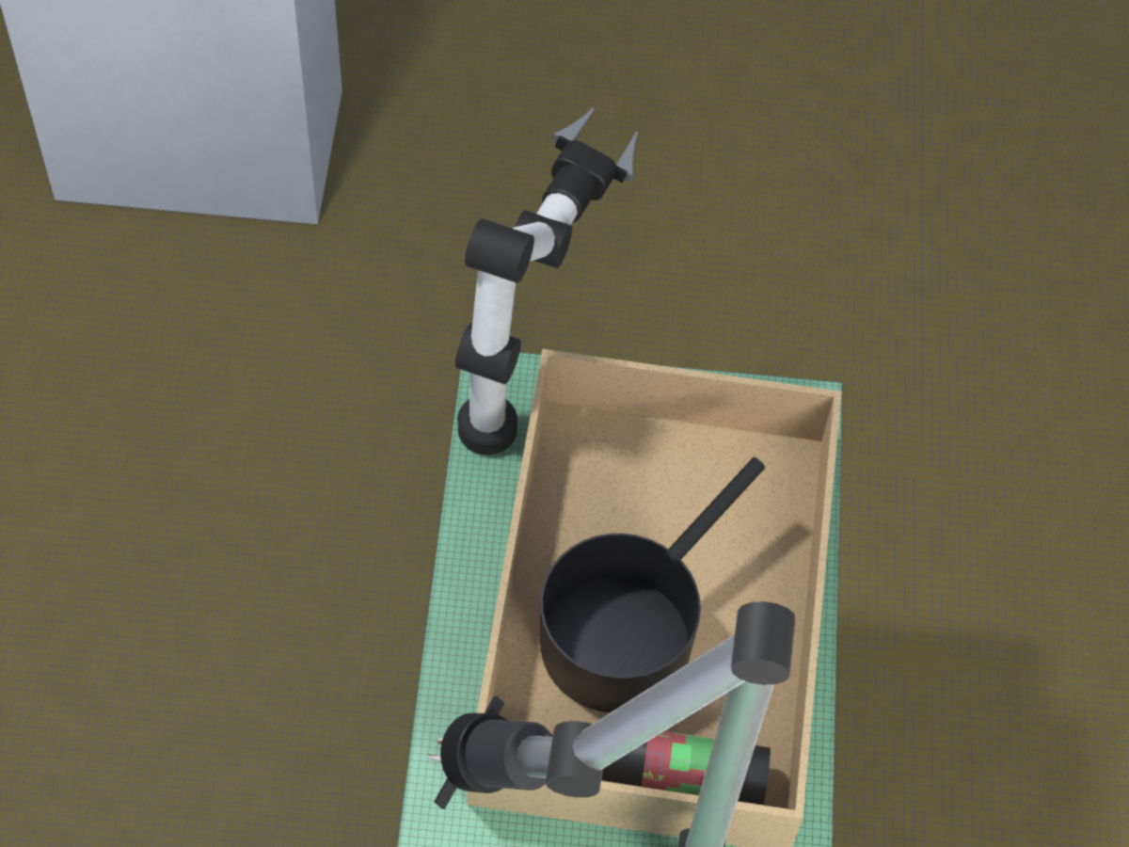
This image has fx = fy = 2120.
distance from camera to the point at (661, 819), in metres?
The depth is 2.57 m.
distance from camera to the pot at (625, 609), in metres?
The depth is 2.76 m.
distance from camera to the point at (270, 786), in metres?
The depth is 3.44 m.
